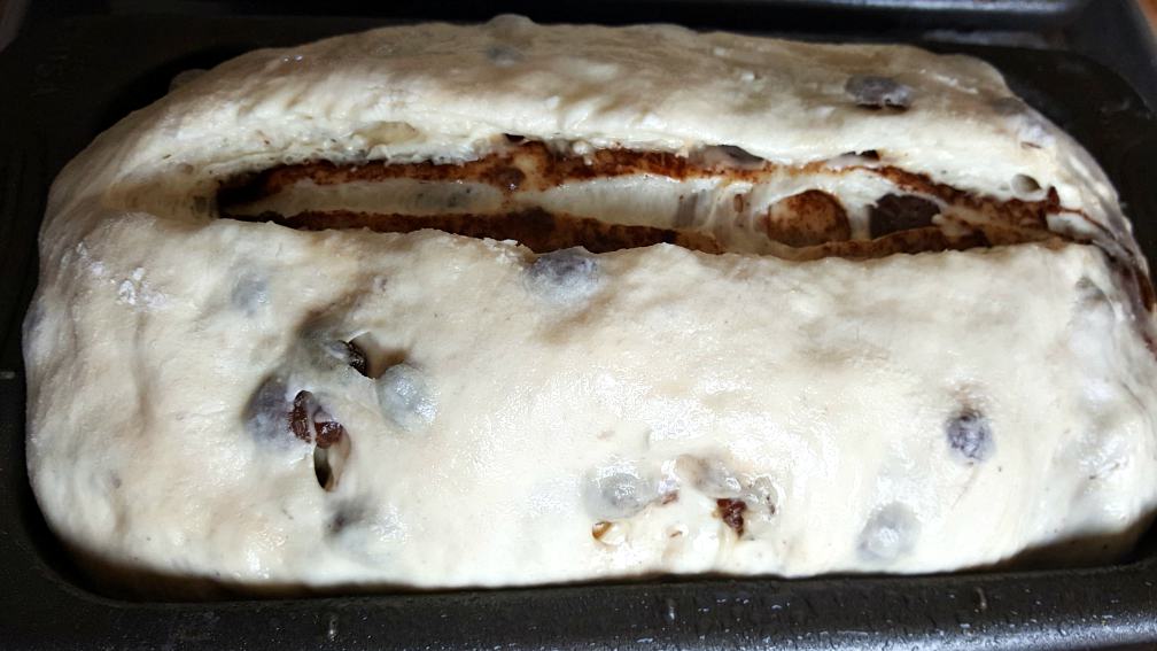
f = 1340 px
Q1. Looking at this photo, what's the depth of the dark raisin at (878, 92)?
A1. 10.8 inches

